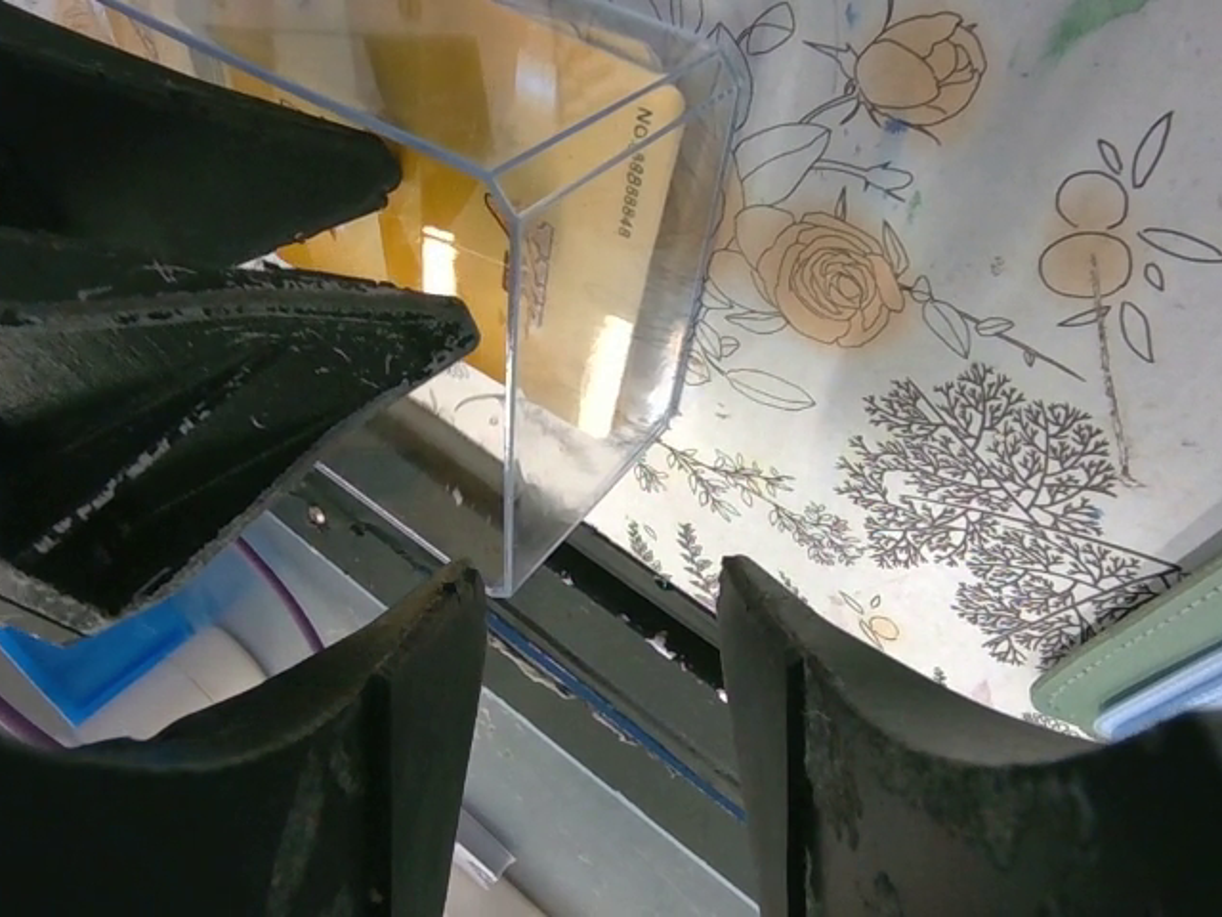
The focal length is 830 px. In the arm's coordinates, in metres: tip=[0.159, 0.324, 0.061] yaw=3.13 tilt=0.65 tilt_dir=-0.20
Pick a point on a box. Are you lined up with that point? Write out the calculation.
Box: at (548, 106)
Going straight down, the gripper lands at: (758, 405)
Error right in the picture ≈ -0.044 m
Error up in the picture ≈ 0.059 m
Picture right, in the arm's axes = (cos(yaw), sin(yaw)) = (cos(3.13), sin(3.13)) = (-1.000, 0.012)
Picture up, in the arm's axes = (-sin(yaw), cos(yaw)) = (-0.012, -1.000)
Move = error right × picture right + error up × picture up = -0.044 × (-1.000, 0.012) + 0.059 × (-0.012, -1.000) = (0.043, -0.060) m
Goal = tip + move = (0.159, 0.324) + (0.043, -0.060) = (0.202, 0.264) m
Distance to move = √(0.043² + (-0.060)²) = 0.074 m
Lined up (within 0.02 m)? 0.074 ≥ 0.02, so no
